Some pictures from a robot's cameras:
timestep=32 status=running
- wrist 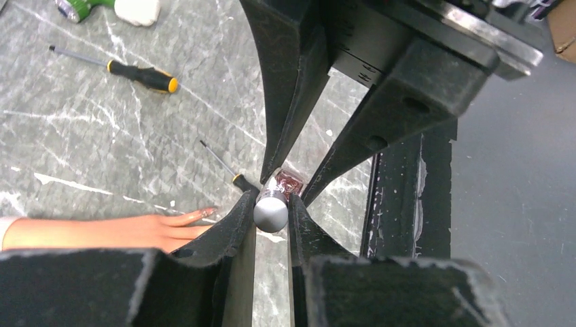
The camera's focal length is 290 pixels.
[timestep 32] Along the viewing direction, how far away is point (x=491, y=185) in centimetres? 45.2
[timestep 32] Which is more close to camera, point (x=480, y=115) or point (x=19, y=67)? point (x=19, y=67)
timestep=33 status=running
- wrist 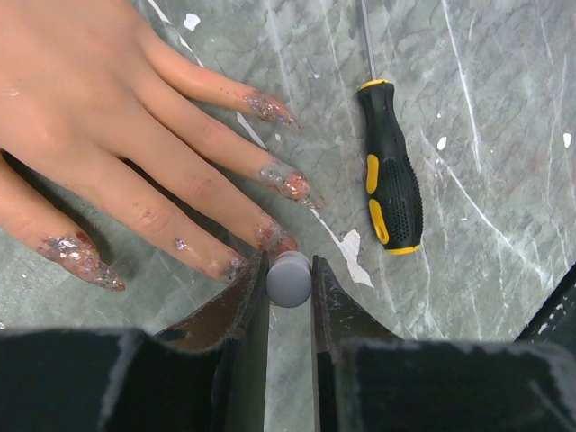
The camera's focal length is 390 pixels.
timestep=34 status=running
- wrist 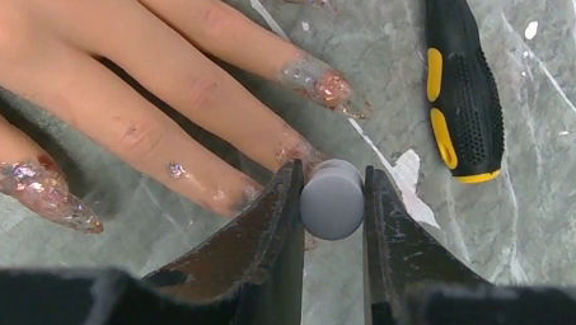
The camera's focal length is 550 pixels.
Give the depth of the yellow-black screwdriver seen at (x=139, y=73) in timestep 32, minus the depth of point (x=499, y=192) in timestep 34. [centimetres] 19.6
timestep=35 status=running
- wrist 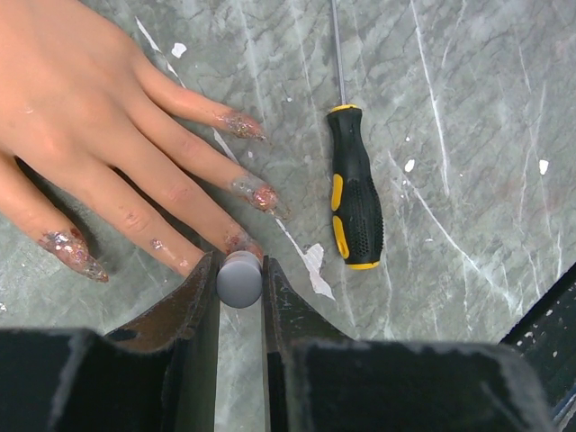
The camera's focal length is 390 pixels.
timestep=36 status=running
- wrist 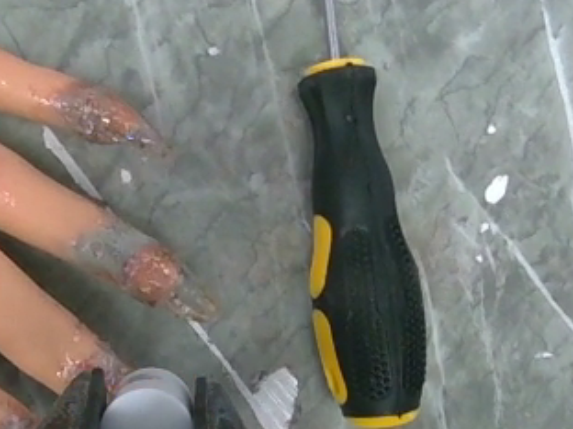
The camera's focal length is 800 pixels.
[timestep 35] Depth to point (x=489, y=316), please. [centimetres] 26.0
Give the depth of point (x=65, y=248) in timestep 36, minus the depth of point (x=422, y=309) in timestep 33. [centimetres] -5.2
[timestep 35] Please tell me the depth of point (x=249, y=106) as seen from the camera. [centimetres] 19.8
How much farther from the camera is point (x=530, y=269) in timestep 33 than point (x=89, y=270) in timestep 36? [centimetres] 7.7
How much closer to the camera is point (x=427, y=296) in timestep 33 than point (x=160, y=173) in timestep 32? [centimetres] 17.5
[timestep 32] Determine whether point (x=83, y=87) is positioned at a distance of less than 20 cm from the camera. Nope
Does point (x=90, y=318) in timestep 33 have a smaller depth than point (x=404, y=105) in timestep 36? Yep
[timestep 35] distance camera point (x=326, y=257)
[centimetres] 21.6
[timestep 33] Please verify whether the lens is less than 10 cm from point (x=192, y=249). Nope
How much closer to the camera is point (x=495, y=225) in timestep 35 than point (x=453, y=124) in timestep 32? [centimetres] 22.3
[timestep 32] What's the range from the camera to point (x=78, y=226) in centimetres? 32.4
